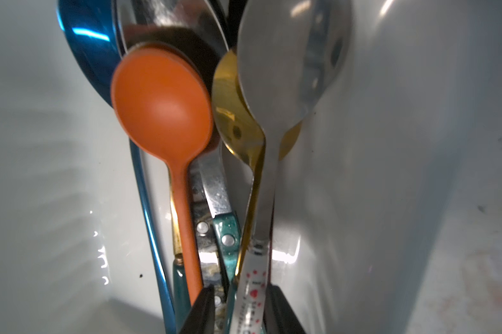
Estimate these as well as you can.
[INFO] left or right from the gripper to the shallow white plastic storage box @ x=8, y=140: left
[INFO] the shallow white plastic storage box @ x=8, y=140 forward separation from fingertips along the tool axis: 3 centimetres
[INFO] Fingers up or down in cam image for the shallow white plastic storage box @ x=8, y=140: up
